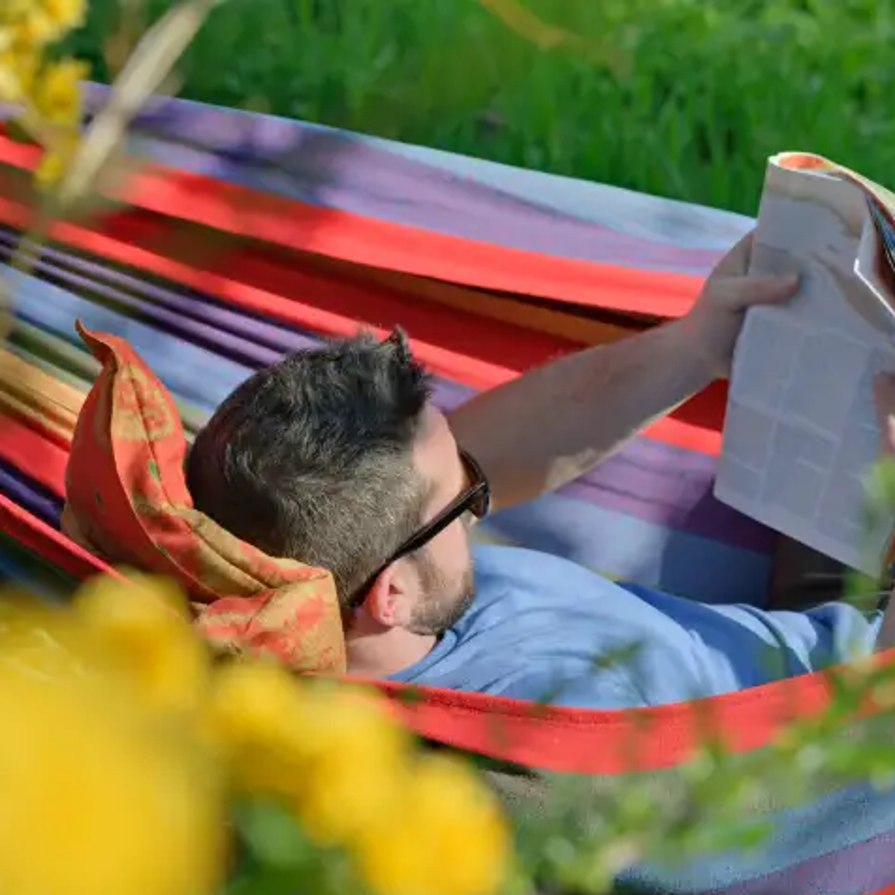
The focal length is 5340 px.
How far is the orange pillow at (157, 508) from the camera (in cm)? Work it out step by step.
Endpoints: (75, 325), (342, 632)
Physical size ≈ 26.6 cm
Size in pixels = √((342 - 75)² + (632 - 325)²) = 407 px
Distance = focal length · physical size / size in pixels = 5340 · 26.6 / 407 = 349.0 cm
